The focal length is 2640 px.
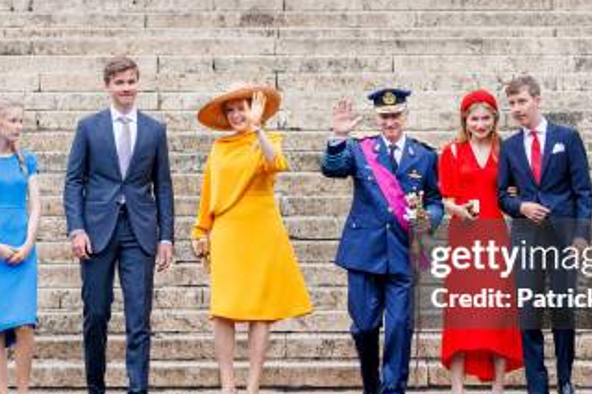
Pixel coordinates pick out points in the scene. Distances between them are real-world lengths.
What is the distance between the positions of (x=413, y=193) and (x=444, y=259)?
1.30ft

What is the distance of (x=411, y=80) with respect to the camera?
18.1 m

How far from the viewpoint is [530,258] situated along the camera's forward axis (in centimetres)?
1392

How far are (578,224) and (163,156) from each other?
224cm

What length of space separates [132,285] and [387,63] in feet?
16.1

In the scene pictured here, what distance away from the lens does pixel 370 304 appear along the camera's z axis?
13902 millimetres

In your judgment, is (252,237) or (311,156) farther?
(311,156)

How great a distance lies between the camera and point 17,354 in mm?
13774

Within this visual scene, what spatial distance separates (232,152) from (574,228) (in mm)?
1870

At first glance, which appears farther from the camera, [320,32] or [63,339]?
[320,32]

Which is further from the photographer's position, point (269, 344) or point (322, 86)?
point (322, 86)

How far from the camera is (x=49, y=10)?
786 inches

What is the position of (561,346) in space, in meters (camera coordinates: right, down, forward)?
(1.39, 0.78, 13.80)

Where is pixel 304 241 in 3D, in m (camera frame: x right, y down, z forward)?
(0.05, 0.27, 15.80)

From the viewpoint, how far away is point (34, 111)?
57.4 ft

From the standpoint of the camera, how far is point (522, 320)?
13.8 metres

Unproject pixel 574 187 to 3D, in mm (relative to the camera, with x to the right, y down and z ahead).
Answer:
(1480, -49, 14019)

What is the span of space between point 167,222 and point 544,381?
216 cm

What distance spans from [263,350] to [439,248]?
3.57ft

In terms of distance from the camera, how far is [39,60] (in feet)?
60.4

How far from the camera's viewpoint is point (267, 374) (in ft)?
47.0
